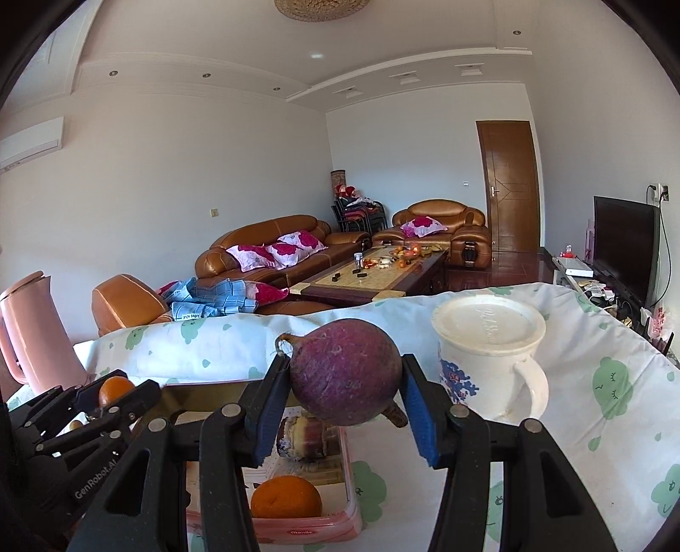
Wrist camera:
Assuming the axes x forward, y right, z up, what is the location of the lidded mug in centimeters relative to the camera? (15.6, 10.1, -4.8)
